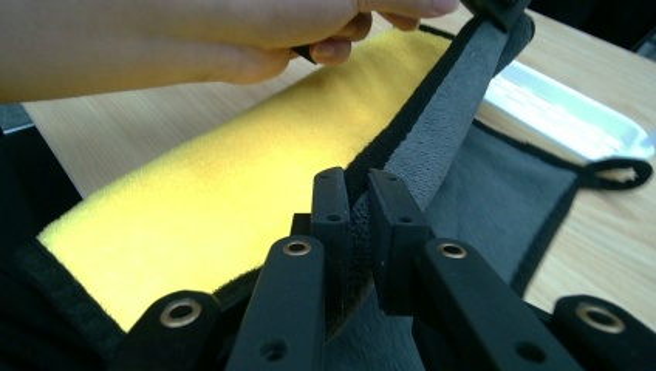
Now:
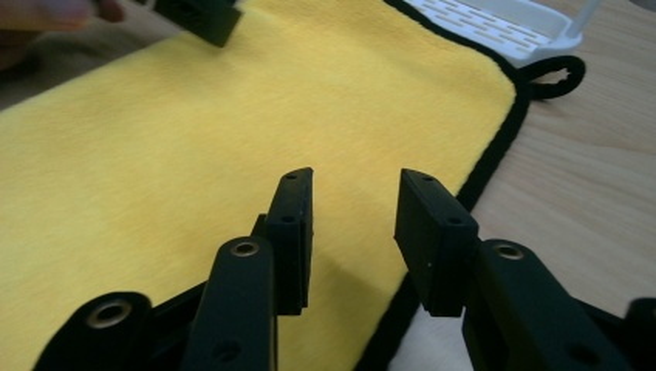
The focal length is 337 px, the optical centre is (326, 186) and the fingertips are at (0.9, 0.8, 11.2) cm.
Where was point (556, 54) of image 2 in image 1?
[629, 160]
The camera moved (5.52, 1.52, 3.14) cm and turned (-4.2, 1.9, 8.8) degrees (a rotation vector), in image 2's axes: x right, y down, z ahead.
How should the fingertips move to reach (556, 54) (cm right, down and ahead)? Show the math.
In image 1: (629, 160)
Lens distortion: small
With the camera's turn undone = (629, 160) rotated by (4.2, -1.9, -8.8) degrees = (604, 91)
Disparity in x = 604 − 556 = 48 px
Pixels from centre = 604 − 326 = 278 px
Depth = (focal length × move right − pixels from centre × move ahead) / disparity = (337 × 5.52 − 278 × 3.14) / 48 = (1860.24 − 872.92) / 48 = 987.32 / 48 = 20.6 cm
Right of the camera ≈ 14.2 cm
Down from the camera ≈ -8.2 cm
Offset = (right, down, depth) − fingertips = (14.2, -8.2, 20.6) − (0.9, 0.8, 11.2) = (13.3, -9.0, 9.4) cm
Is that point where the fingertips would close? no
